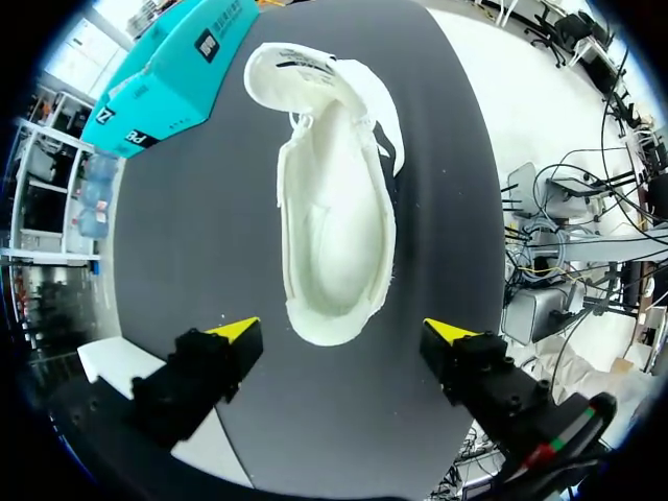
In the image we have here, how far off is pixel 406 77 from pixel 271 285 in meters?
0.329

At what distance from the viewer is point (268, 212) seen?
24.3cm

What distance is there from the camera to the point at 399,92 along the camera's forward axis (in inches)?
9.14

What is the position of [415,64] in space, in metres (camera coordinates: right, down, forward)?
(0.116, -0.273, 0.232)

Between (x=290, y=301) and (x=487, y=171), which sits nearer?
(x=290, y=301)

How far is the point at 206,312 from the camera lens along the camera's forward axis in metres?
0.248

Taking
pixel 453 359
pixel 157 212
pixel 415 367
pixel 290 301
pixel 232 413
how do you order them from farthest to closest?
pixel 157 212
pixel 232 413
pixel 415 367
pixel 290 301
pixel 453 359

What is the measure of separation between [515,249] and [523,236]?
78 mm

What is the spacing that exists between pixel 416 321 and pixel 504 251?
0.455 feet

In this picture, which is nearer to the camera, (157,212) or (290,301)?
(290,301)

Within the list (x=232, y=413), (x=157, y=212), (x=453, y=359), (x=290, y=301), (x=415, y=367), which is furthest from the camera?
(x=157, y=212)

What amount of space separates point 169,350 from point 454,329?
405 millimetres

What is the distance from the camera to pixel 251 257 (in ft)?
0.796

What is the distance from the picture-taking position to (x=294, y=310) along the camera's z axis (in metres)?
0.136

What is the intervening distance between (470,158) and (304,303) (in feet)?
0.809

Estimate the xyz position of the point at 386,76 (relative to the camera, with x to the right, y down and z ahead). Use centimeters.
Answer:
(6.6, -23.5, 23.5)

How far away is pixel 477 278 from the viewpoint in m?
0.213

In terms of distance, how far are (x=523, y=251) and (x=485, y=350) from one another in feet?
3.344

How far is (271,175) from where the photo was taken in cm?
24.5

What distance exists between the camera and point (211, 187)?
0.255 meters

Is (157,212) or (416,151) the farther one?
(157,212)

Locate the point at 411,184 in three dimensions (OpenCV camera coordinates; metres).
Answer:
(0.080, -0.067, 0.225)

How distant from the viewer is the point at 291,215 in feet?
0.506
